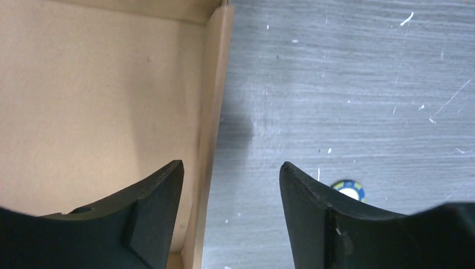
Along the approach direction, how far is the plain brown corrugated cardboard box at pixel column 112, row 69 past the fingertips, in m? About 0.053 m.
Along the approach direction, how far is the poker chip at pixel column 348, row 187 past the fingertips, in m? About 0.019 m.
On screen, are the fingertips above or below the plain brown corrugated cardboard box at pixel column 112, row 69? The fingertips appear below the plain brown corrugated cardboard box at pixel column 112, row 69 in the shot.
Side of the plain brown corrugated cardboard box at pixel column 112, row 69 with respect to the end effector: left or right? Left, I think.
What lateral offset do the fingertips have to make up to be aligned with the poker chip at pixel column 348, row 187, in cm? 10.3 cm right, roughly.
